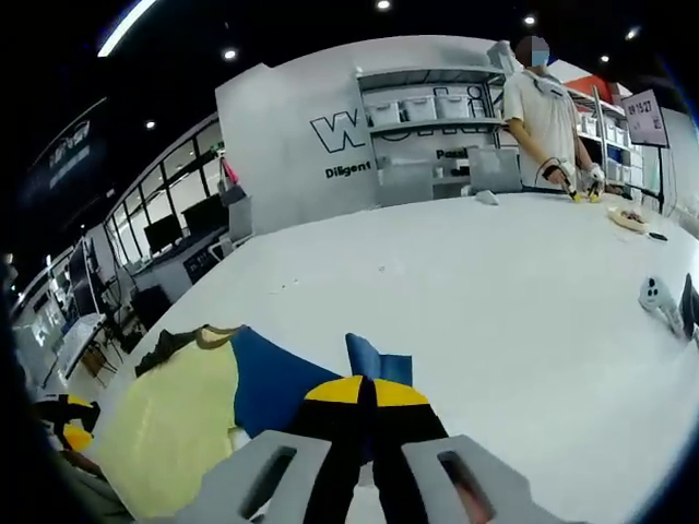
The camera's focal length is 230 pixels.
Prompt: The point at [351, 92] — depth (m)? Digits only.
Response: 2.022

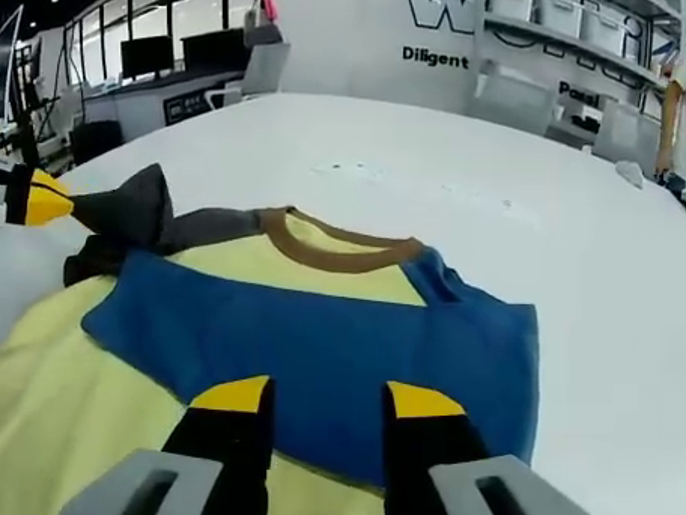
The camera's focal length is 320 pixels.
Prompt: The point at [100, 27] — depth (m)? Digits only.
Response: 3.048

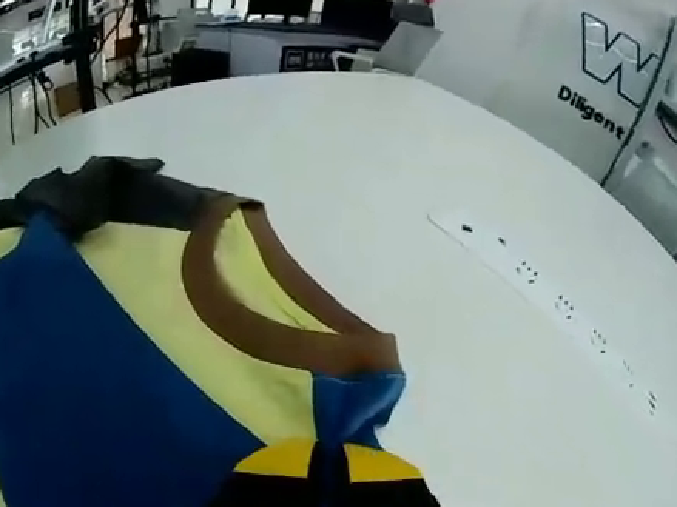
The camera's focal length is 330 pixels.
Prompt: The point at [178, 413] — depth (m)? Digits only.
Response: 0.106

